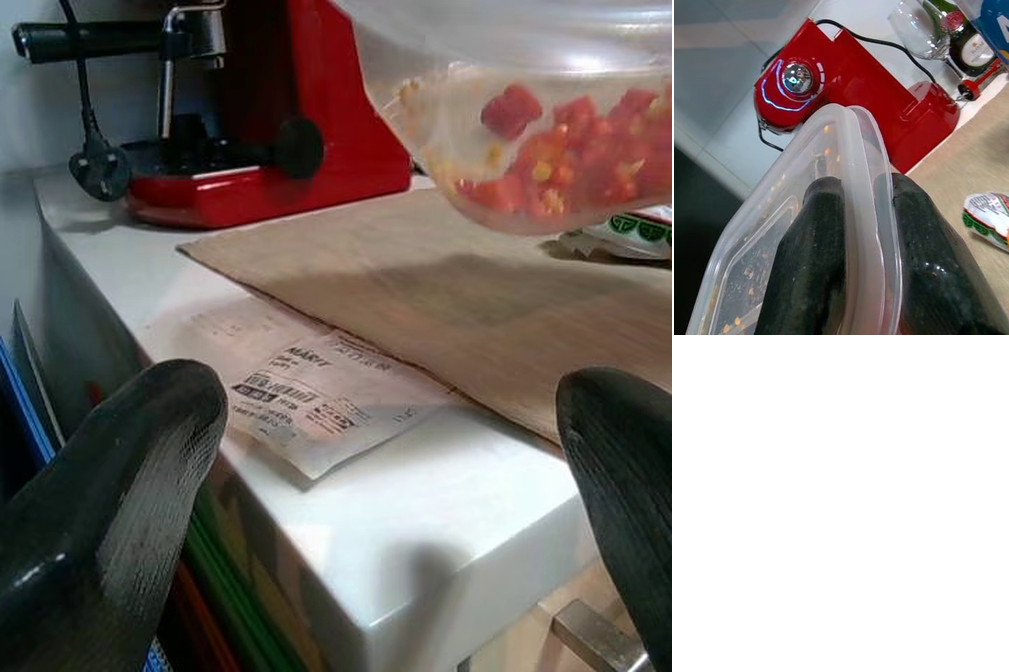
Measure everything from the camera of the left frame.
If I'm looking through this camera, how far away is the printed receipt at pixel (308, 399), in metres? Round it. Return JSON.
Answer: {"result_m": 0.20}
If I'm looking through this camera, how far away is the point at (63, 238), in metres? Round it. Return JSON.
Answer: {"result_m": 0.48}
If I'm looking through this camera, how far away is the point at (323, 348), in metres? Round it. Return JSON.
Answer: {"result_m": 0.24}
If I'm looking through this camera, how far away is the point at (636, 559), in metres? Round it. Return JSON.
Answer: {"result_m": 0.08}
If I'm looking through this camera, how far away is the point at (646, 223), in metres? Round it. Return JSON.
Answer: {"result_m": 0.29}
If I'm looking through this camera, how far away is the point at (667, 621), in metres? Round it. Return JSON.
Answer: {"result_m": 0.07}
